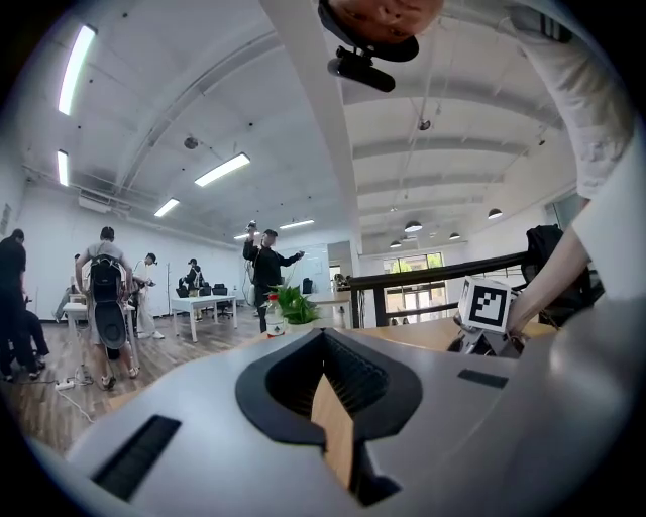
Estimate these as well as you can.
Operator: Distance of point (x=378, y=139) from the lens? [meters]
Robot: 2.73 m
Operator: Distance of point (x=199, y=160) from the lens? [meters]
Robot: 2.48 m
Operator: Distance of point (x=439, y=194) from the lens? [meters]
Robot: 4.49 m
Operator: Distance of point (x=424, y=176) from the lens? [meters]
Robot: 3.79 m
